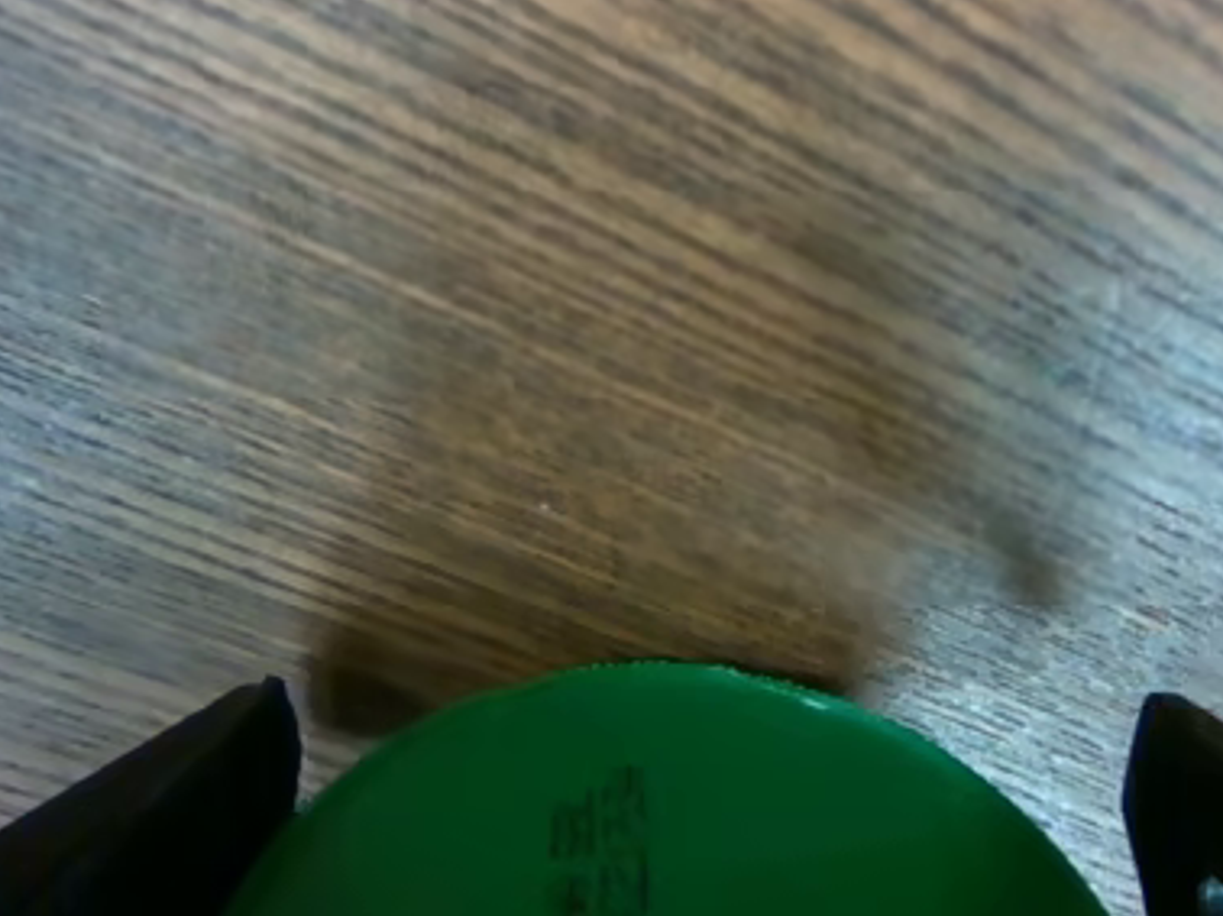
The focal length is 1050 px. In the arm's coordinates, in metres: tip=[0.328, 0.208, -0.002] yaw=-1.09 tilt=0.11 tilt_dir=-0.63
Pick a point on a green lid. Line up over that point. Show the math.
Green lid: at (674, 801)
Spot straight below the gripper: (709, 742)
Gap right in the picture ≈ -0.004 m
Gap up in the picture ≈ 0.002 m
Picture right, in the arm's axes = (cos(yaw), sin(yaw)) = (cos(-1.09), sin(-1.09)) = (0.462, -0.887)
Picture up, in the arm's axes = (-sin(yaw), cos(yaw)) = (0.887, 0.462)
Move = gap right * picture right + gap up * picture up = -0.004 * (0.462, -0.887) + 0.002 * (0.887, 0.462) = (0.000, 0.004) m
Target = tip + move = (0.328, 0.208) + (0.000, 0.004) = (0.328, 0.212) m
Distance to move = sqrt(0.000^2 + 0.004^2) = 0.004 m
Lined up already (within 0.02 m)? 0.004 < 0.02, so yes
